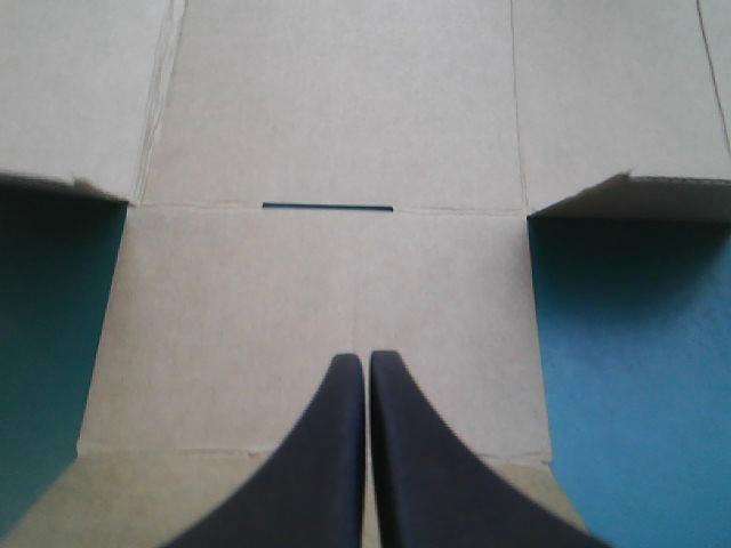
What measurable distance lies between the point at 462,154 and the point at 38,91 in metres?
0.196

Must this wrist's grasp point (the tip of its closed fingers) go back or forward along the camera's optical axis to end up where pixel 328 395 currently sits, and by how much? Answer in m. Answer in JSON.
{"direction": "back", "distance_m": 0.023}

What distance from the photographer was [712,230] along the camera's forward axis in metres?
0.248

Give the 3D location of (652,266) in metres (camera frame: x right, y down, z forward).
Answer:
(0.123, 0.009, 0.240)

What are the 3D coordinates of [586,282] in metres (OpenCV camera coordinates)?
(0.094, 0.015, 0.237)

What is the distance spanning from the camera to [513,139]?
0.263 metres

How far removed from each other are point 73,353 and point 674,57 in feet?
1.005

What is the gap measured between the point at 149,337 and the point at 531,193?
17.2 cm

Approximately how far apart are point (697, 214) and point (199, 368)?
0.213 metres

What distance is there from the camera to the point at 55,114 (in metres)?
0.257

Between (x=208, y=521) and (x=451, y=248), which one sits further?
(x=451, y=248)

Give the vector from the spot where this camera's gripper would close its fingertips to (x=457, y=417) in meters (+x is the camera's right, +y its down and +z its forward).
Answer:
(0.035, 0.033, 0.094)

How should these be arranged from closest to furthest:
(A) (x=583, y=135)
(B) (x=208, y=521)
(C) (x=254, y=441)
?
1. (B) (x=208, y=521)
2. (C) (x=254, y=441)
3. (A) (x=583, y=135)

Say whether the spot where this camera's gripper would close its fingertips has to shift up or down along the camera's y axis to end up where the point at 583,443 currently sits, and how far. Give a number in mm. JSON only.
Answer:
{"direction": "down", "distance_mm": 42}

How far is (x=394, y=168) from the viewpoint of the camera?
0.255 m

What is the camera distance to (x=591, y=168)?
25.8 centimetres

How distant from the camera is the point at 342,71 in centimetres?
27.5

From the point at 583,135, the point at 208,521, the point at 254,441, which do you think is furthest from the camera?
the point at 583,135

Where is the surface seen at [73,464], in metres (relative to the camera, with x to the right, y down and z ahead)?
(-0.103, 0.078, 0.205)

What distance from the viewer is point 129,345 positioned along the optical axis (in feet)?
0.725

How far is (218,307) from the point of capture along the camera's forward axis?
0.228m

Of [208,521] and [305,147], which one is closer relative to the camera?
[208,521]

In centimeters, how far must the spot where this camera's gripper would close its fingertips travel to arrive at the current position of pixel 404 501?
5.4

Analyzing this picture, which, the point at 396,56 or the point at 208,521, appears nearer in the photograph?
the point at 208,521

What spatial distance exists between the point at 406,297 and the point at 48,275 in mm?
145

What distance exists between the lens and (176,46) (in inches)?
10.94

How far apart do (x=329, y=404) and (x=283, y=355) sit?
13.2cm
